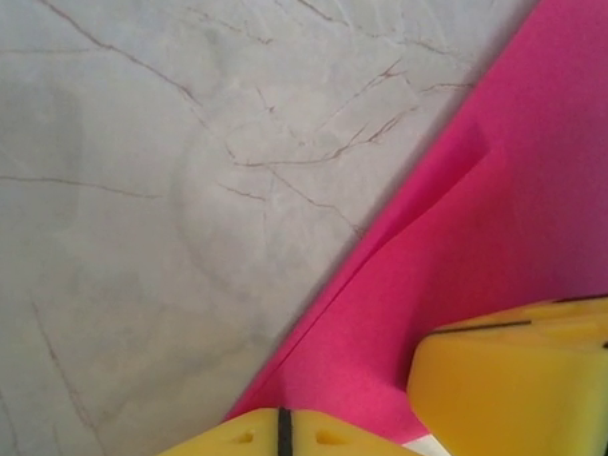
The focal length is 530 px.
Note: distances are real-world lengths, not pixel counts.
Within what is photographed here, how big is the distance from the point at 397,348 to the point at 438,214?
0.03 meters

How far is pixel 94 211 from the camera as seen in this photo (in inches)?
2.87

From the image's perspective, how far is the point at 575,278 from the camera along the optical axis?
13.8 cm

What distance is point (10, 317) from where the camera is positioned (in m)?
0.07

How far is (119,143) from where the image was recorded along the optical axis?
0.07 meters

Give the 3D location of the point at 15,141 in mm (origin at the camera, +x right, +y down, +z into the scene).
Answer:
(-38, -11, 67)

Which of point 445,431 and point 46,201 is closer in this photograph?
point 46,201

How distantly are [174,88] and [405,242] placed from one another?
0.05m

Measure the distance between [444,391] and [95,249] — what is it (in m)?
0.07

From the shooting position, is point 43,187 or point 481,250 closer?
point 43,187

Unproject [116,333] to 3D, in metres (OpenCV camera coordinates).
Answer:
(-0.028, 0.016, 0.077)

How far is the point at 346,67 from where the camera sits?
0.09 meters

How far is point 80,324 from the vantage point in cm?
7.4

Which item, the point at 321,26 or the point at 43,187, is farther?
the point at 321,26

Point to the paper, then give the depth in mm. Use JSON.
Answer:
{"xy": [555, 147], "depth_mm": 127}

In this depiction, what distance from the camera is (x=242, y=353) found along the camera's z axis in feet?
0.29

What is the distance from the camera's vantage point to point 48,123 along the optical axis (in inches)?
2.70
